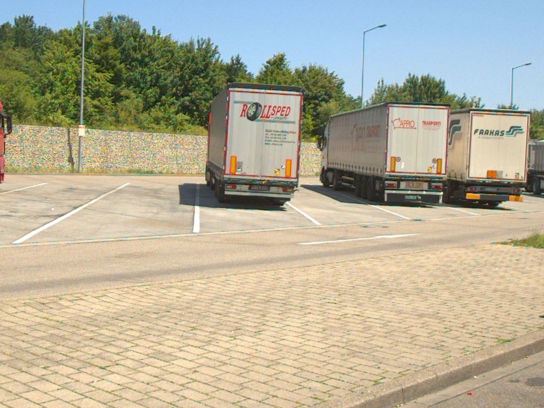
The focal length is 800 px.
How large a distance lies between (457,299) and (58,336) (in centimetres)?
461

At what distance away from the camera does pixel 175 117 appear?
58.0 metres

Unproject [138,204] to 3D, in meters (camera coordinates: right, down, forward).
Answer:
(-4.42, 0.02, 26.23)

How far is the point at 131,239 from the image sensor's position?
1680 centimetres

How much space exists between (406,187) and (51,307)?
2639cm

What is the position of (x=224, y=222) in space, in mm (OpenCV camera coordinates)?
(-1314, 468, 21873)

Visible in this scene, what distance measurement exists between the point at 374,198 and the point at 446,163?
3.75 m

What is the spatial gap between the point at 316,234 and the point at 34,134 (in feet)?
101

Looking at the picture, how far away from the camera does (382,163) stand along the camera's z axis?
32.8m

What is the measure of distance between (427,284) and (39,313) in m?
4.90

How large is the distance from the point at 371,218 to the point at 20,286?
1720cm

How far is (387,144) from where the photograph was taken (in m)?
32.5

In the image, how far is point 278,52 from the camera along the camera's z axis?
70.0 metres

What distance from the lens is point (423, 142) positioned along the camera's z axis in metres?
32.6

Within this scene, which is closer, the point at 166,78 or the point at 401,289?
the point at 401,289

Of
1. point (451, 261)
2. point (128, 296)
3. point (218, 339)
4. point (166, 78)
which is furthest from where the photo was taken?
point (166, 78)

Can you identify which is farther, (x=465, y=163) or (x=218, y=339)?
(x=465, y=163)

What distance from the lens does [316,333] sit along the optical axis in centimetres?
702

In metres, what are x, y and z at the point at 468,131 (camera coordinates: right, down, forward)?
(8.07, -2.88, 33.47)

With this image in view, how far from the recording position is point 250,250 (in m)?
14.6

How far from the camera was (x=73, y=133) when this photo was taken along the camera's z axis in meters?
47.7

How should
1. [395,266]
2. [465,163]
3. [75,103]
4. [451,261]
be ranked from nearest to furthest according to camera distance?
[395,266]
[451,261]
[465,163]
[75,103]
